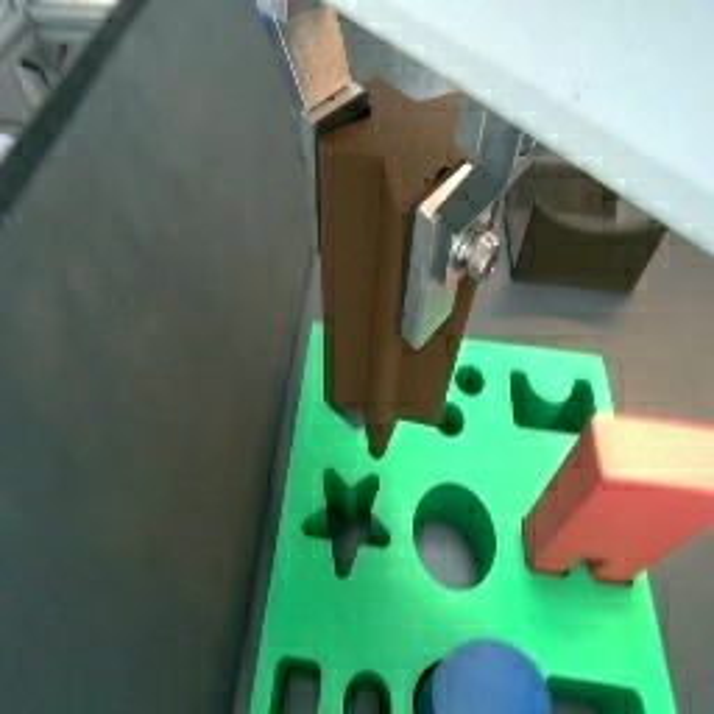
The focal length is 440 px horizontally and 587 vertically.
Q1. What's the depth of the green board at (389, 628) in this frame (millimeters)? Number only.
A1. 254

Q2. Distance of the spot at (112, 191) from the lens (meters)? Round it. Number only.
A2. 0.30

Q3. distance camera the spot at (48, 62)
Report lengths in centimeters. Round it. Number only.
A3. 80

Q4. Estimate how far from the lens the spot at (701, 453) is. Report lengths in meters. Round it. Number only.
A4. 0.19

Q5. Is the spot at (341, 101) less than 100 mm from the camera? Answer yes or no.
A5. No.

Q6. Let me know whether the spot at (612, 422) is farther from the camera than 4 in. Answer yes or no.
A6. Yes.

